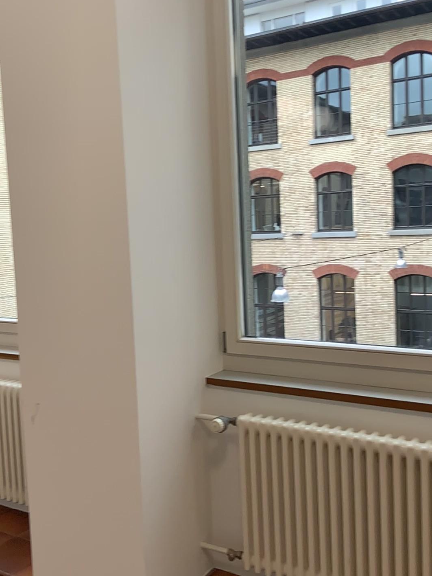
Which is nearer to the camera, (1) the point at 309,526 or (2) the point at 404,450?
(2) the point at 404,450

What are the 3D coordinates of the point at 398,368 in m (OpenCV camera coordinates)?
(0.66, 0.29, 2.35)

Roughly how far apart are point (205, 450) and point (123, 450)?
40 centimetres

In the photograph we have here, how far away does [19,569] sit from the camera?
9.31 feet

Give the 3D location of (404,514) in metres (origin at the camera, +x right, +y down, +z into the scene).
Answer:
(0.63, 0.76, 2.20)

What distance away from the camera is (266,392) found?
2604mm

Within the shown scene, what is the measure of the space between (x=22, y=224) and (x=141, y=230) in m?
0.54

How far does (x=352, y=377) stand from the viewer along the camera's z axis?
2438 millimetres

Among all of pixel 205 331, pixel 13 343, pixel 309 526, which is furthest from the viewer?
pixel 13 343

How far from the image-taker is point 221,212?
2609 mm

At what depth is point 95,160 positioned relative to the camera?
2.31m

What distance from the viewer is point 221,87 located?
8.38 ft

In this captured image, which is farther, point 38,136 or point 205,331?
point 205,331

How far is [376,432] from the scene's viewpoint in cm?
227

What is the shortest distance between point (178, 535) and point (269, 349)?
2.63 feet

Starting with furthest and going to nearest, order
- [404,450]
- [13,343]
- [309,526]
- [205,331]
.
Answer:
1. [13,343]
2. [205,331]
3. [309,526]
4. [404,450]

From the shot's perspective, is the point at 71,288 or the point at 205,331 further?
the point at 205,331

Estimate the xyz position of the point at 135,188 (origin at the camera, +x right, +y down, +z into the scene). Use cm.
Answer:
(-28, -35, 226)

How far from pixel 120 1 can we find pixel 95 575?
2.13 m

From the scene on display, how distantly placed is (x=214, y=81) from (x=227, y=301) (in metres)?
0.89

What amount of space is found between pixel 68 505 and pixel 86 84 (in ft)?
5.34

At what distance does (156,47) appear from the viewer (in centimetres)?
232

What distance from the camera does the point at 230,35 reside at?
2.57m
